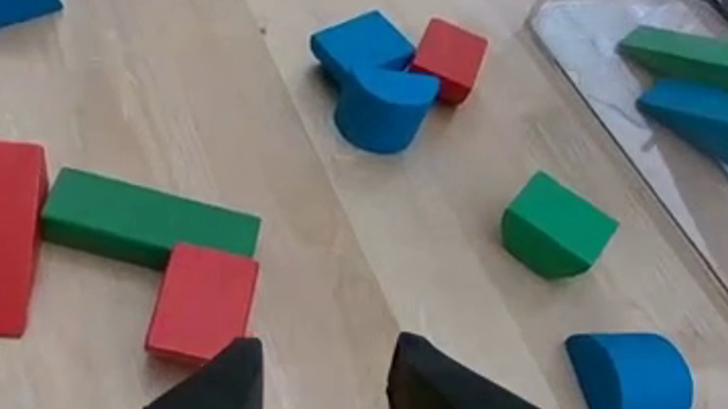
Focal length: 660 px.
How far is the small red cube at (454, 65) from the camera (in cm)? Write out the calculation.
Physical size ≈ 2.8 cm
Endpoints: (418, 50), (476, 75)
Size in pixels = √((476 − 418)² + (75 − 50)²) = 63 px
Depth = focal length × physical size ÷ size in pixels = 660 × 2.8 ÷ 63 = 29.3 cm
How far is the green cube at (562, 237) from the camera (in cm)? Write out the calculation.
Physical size ≈ 3.7 cm
Endpoints: (513, 203), (595, 260)
Size in pixels = √((595 − 513)² + (260 − 203)²) = 100 px
Depth = focal length × physical size ÷ size in pixels = 660 × 3.7 ÷ 100 = 24.4 cm
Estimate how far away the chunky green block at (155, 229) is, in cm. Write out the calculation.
Physical size ≈ 7.2 cm
Endpoints: (47, 201), (250, 255)
Size in pixels = √((250 − 47)² + (255 − 201)²) = 210 px
Depth = focal length × physical size ÷ size in pixels = 660 × 7.2 ÷ 210 = 22.6 cm
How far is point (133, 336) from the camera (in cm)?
22.2
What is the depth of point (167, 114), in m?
0.28
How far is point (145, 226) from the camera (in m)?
0.23
